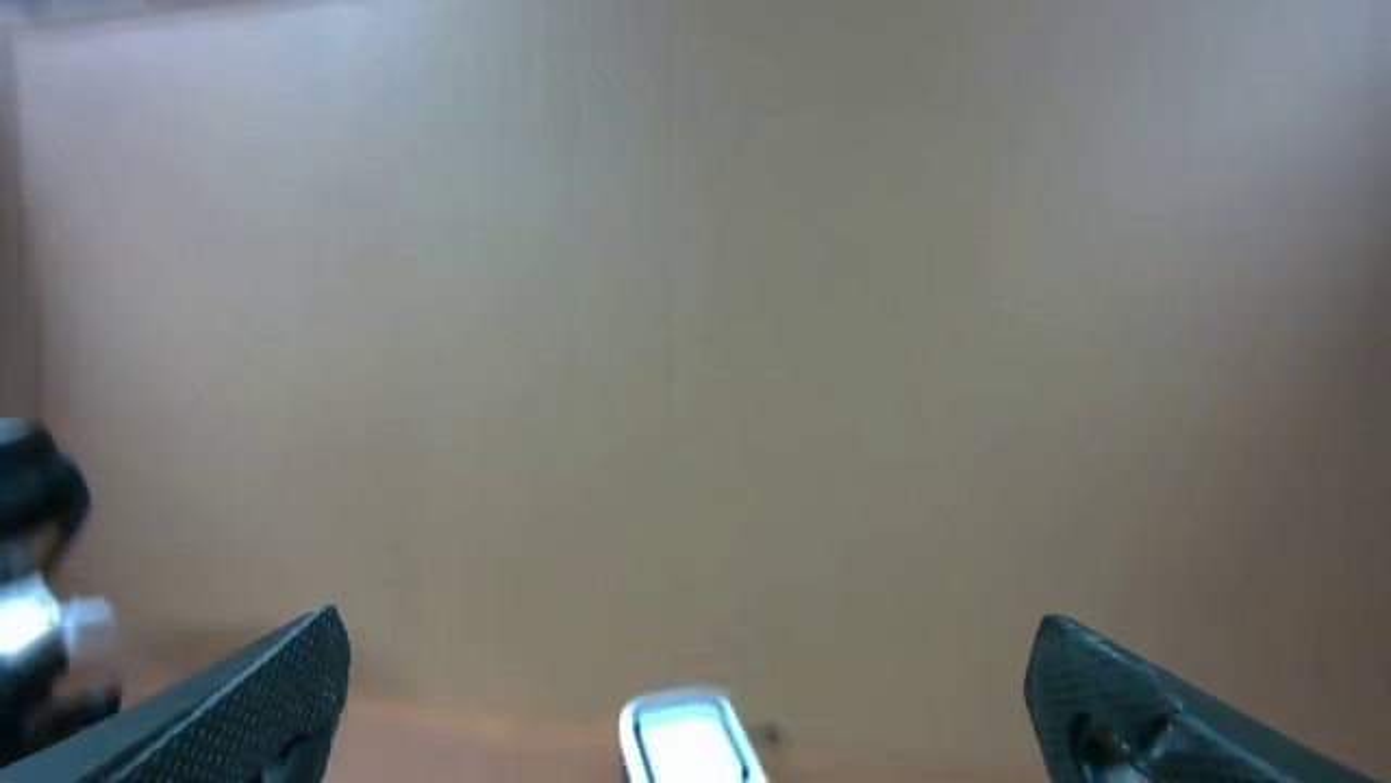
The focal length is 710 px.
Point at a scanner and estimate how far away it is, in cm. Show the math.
Location: (690, 744)
Endpoints: (620, 736), (746, 736)
Apparent size = 746 - 620 = 126 px
Physical size: about 9.4 cm
Distance from the camera = focal length * physical size / apparent size = 710 * 9.4 / 126 = 53.0 cm
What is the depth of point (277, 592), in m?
0.776
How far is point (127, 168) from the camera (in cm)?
79.5
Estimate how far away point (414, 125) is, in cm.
70.3
